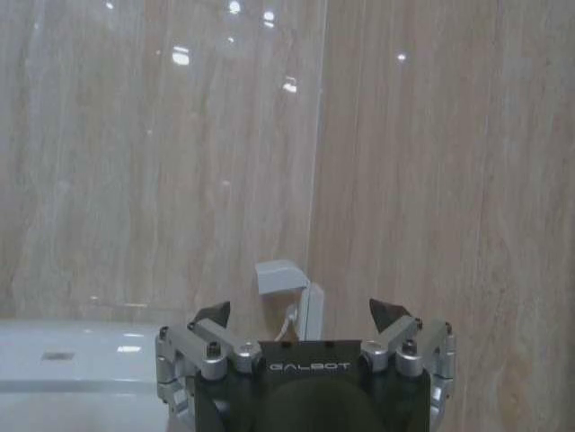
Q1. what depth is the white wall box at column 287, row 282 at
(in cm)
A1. It's about 62 centimeters away.

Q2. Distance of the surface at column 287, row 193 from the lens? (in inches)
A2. It's roughly 31 inches from the lens.

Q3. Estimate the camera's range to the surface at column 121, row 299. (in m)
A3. Estimated at 0.70 meters.

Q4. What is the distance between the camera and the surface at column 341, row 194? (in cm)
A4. Maybe 64 centimeters.

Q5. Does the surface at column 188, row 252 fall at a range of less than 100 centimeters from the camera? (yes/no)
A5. Yes

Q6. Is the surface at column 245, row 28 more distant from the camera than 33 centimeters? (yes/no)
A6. Yes

